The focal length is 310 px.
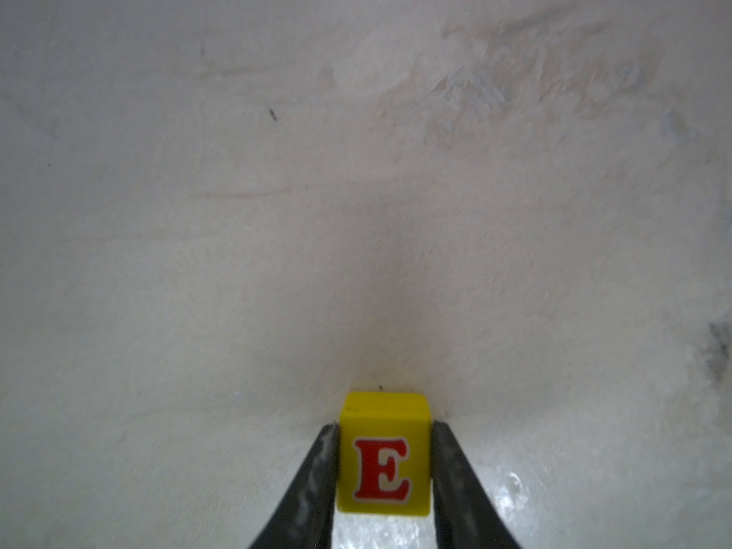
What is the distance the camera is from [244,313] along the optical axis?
0.12m

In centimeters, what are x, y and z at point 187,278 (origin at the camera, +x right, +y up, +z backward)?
(-6.6, -0.1, -12.0)

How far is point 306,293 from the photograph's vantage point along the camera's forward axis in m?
0.12

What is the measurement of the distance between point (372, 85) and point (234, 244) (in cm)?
7.6

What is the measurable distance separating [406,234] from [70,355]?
13.3 centimetres

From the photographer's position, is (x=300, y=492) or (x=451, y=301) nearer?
(x=300, y=492)

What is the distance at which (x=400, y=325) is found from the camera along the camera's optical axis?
0.11m

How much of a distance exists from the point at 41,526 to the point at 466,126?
21.0 cm

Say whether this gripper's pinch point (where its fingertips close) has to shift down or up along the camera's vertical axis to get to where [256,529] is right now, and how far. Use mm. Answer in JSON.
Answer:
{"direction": "down", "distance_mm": 38}

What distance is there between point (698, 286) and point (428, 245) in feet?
0.33

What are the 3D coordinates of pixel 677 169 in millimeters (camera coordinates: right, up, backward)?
(115, 36, -106)

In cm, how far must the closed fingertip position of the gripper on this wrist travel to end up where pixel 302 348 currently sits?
4.2

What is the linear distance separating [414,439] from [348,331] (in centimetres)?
4.1

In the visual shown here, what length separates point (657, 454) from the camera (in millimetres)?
106

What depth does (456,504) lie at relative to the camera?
0.07m

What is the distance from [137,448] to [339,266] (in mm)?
98

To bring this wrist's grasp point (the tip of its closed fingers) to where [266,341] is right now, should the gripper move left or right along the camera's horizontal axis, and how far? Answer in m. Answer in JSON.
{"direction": "left", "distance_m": 0.041}

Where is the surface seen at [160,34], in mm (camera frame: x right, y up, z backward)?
(-78, 86, -122)

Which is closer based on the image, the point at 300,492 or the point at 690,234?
the point at 300,492

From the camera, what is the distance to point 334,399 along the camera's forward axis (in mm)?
115

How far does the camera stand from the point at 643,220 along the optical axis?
0.11m

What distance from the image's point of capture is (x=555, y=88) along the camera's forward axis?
0.361 ft

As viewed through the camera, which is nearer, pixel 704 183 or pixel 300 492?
pixel 300 492

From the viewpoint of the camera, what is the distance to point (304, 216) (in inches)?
4.60

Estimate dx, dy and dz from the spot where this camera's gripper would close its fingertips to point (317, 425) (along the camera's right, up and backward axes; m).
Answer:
(-0.023, -0.003, -0.021)
